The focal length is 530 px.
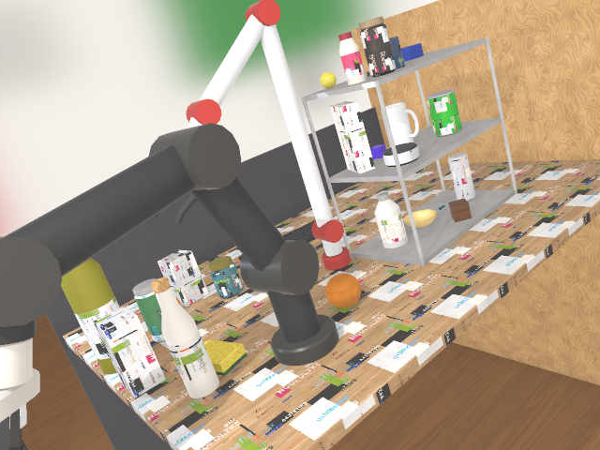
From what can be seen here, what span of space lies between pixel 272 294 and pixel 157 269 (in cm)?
79.0

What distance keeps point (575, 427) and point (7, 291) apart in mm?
1768

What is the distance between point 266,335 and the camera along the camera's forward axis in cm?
114.9

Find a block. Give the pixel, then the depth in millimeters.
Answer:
[412, 52], 1400 millimeters

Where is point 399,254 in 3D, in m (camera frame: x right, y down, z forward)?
(0.246, 0.073, 1.303)

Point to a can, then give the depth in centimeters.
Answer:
(404, 154), 123.5 centimeters

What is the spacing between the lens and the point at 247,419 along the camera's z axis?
89.0 centimetres

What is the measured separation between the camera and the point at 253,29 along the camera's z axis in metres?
1.19

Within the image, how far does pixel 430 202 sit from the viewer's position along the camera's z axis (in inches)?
63.08

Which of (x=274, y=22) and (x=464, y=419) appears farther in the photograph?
(x=464, y=419)

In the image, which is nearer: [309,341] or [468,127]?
[309,341]

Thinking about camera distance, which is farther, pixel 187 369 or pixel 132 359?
pixel 132 359

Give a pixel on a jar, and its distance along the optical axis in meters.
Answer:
[377,47], 1.166 meters

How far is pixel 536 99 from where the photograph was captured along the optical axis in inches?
63.42

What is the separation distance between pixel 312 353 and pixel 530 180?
3.086ft

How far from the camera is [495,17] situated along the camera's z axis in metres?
1.61

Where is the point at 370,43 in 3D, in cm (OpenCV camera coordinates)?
(15.6, -39.9, 116.8)

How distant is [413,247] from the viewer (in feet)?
4.33

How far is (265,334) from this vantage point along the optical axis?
1.16 meters

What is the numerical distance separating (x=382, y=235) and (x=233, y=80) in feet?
1.73
